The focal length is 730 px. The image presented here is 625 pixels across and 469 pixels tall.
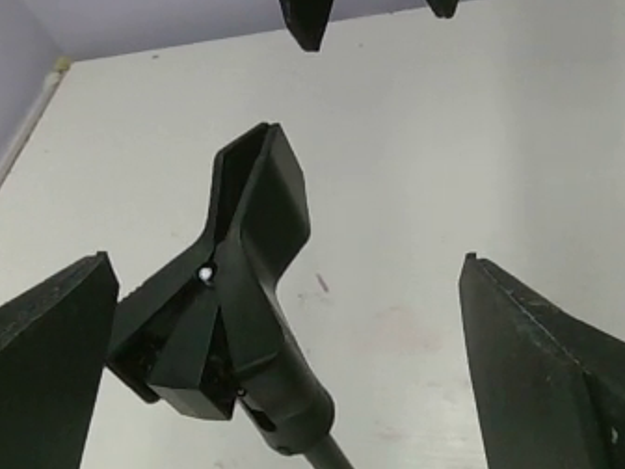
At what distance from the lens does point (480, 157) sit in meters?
0.583

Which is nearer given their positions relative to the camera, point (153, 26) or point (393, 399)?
point (393, 399)

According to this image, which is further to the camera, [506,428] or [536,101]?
[536,101]

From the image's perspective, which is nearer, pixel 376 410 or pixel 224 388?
pixel 224 388

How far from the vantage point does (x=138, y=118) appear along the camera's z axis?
2.522 feet

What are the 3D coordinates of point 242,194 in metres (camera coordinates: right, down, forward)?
(-0.018, -0.011, 0.190)

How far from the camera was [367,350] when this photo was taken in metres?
0.511

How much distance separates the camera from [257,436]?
19.63 inches

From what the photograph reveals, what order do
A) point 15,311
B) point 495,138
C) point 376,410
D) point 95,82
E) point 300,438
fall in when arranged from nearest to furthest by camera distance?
1. point 15,311
2. point 300,438
3. point 376,410
4. point 495,138
5. point 95,82

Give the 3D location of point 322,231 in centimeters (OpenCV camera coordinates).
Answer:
(0.8, -0.3, 59.0)

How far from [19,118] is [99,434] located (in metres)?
0.455

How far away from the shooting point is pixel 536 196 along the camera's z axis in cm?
54.3

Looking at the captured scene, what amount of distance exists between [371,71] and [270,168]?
0.521 meters

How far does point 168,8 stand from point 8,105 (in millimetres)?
215

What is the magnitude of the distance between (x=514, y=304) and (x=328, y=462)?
147 millimetres

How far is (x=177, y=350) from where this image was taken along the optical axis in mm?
174

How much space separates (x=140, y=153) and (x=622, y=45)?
0.461 meters

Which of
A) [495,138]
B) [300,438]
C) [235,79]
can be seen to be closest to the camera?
[300,438]

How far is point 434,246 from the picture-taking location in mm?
546

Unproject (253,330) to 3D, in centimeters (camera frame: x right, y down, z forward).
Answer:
(-1.3, 2.2, 16.9)

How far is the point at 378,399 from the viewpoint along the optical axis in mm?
487

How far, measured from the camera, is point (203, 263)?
0.596 ft

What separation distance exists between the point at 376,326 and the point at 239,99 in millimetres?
317
